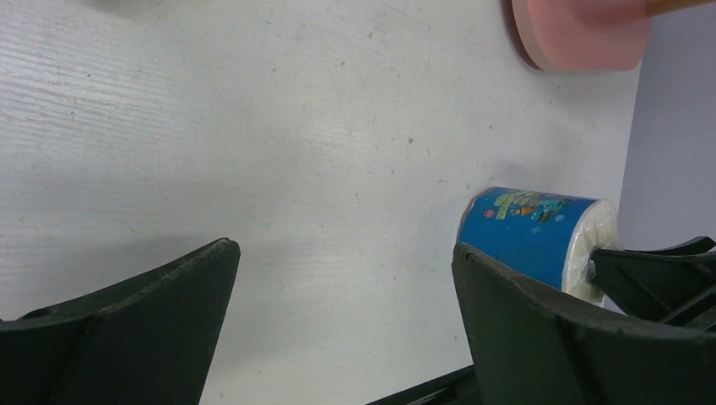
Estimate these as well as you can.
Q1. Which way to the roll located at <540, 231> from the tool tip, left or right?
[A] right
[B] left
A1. [A] right

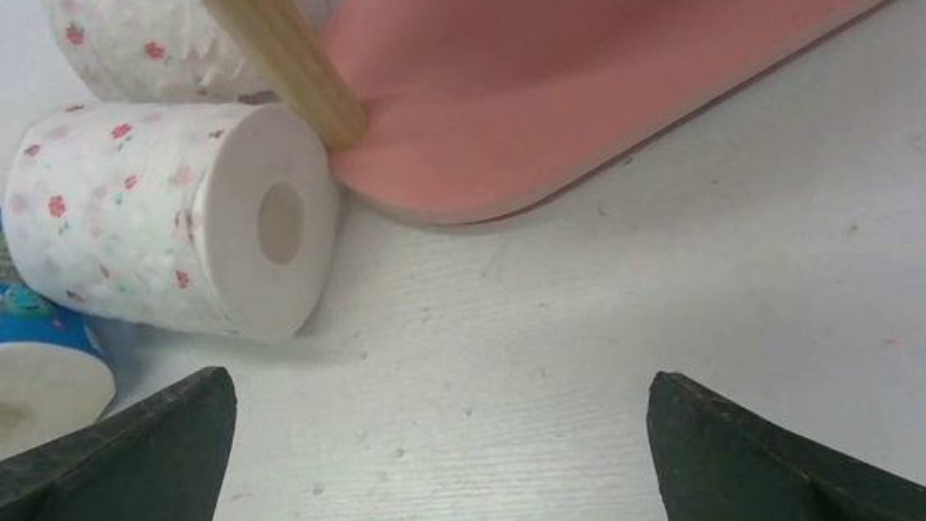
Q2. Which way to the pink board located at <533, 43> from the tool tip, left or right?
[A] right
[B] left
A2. [A] right

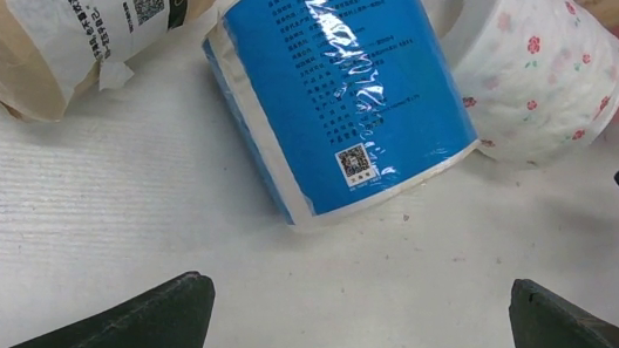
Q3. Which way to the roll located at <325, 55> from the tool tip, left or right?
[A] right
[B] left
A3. [B] left

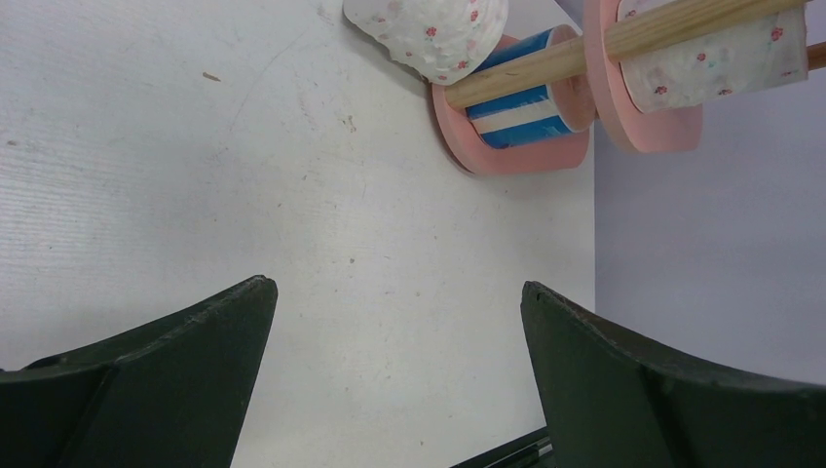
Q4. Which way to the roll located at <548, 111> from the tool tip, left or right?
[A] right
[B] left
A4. [A] right

